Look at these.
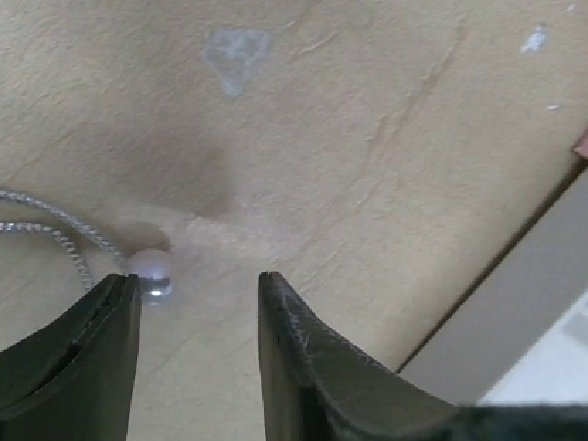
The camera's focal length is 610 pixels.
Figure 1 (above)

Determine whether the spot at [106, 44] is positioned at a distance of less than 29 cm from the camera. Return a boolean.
True
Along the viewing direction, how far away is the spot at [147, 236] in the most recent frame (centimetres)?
About 16.0 cm.
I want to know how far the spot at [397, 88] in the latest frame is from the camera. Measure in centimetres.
About 16.5 cm.
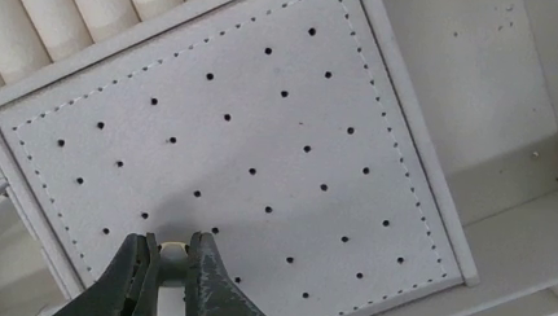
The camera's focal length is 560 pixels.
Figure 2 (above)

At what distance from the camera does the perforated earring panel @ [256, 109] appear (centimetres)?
About 14.8 cm.
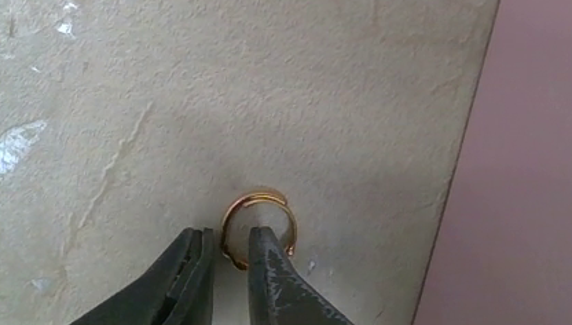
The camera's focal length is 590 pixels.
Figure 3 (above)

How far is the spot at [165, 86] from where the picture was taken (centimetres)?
About 14.1 cm.
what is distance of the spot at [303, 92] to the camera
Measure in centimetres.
About 14.8 cm.
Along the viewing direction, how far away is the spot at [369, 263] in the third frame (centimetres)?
About 16.3 cm.
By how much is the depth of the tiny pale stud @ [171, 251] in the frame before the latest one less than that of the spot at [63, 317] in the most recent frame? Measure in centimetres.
2.7 cm.
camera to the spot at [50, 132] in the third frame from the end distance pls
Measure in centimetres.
About 13.9 cm.
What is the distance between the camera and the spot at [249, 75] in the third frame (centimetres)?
About 14.4 cm.
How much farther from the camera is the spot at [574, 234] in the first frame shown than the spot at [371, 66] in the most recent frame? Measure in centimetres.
3.6 cm.
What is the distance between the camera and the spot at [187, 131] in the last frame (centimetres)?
About 14.5 cm.
